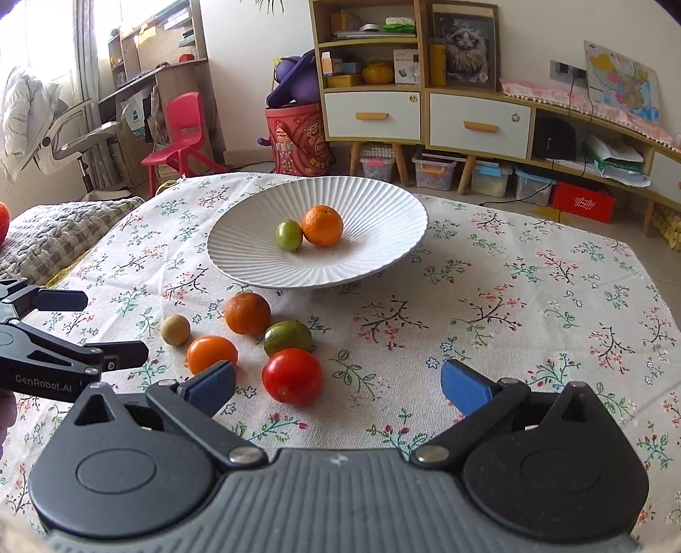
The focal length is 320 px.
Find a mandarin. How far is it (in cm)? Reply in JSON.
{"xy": [322, 226], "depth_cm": 30.4}
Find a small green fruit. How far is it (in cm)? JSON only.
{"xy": [288, 235], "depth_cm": 30.9}
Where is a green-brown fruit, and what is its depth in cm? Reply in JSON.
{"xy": [288, 338], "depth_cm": 21.1}
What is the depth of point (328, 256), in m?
0.311
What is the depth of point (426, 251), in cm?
31.8
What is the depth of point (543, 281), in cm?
26.7
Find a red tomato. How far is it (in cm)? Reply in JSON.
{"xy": [292, 375], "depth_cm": 18.1}
